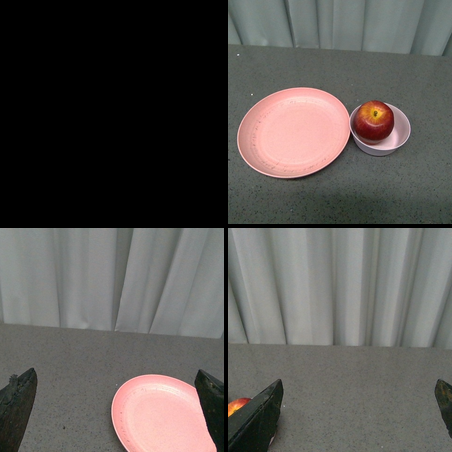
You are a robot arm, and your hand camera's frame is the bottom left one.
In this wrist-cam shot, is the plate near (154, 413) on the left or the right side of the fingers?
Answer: I'm going with right.
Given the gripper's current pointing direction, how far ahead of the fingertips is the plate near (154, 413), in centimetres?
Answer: About 19.1 cm, forward only.
